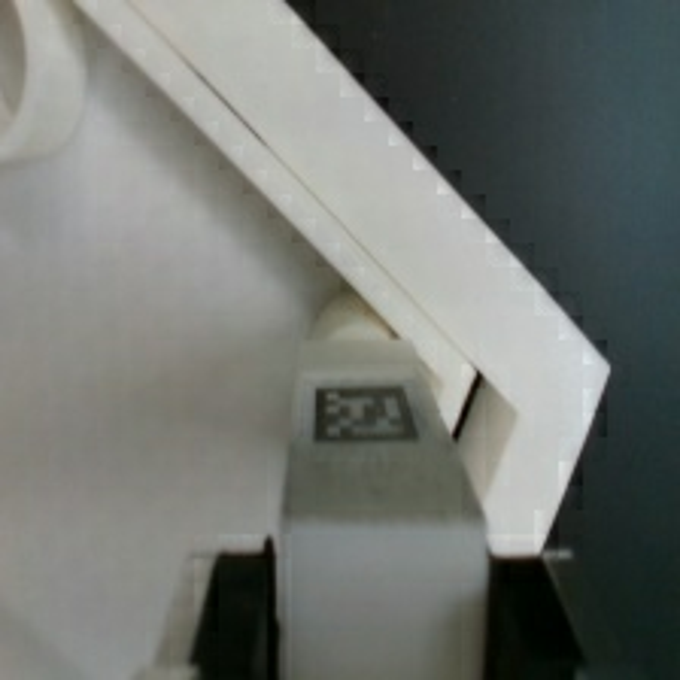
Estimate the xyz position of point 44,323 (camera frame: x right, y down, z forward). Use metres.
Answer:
(-0.099, -0.002, 0.158)

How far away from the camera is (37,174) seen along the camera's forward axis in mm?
152

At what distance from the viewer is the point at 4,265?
0.155 metres

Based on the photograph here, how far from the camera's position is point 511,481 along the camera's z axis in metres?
0.141

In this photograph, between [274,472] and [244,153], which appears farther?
[274,472]

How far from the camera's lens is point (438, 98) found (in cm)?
15.5

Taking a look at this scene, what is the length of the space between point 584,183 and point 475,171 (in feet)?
0.121

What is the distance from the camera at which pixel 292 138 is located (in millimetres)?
127

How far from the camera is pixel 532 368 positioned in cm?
13.7

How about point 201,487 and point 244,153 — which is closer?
point 244,153

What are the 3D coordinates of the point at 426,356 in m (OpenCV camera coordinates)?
(0.023, 0.003, 0.135)

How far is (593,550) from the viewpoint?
177mm

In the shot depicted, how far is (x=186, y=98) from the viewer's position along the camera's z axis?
12.6cm

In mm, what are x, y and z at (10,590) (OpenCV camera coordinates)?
(-118, 51, 169)

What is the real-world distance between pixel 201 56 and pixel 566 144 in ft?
0.377

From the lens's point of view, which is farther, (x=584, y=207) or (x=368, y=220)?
(x=584, y=207)

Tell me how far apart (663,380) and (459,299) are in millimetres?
89

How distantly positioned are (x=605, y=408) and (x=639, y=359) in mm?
15

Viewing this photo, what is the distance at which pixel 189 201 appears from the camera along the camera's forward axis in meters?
0.155

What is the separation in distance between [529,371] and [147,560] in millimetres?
132

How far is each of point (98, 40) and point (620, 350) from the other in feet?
0.594
